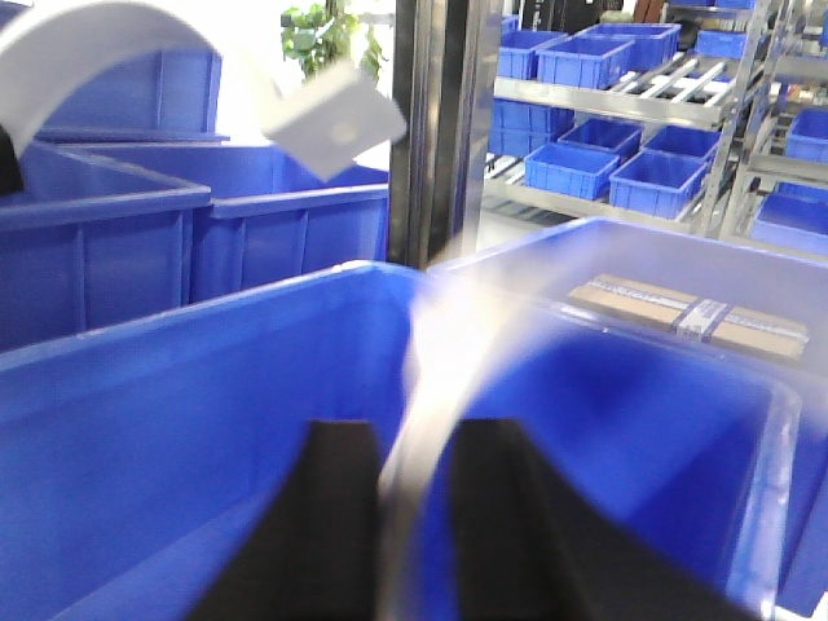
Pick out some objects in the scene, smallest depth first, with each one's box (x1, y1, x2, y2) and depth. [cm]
1. large blue plastic bin: [0, 265, 797, 621], 36.6 cm
2. large blue plastic bin: [0, 142, 210, 351], 54.3 cm
3. large blue plastic bin: [89, 144, 388, 301], 70.3 cm
4. cardboard box: [569, 274, 809, 361], 75.6 cm
5. large blue plastic bin: [432, 219, 828, 617], 80.4 cm
6. small blue plastic crate: [38, 49, 221, 142], 108.8 cm

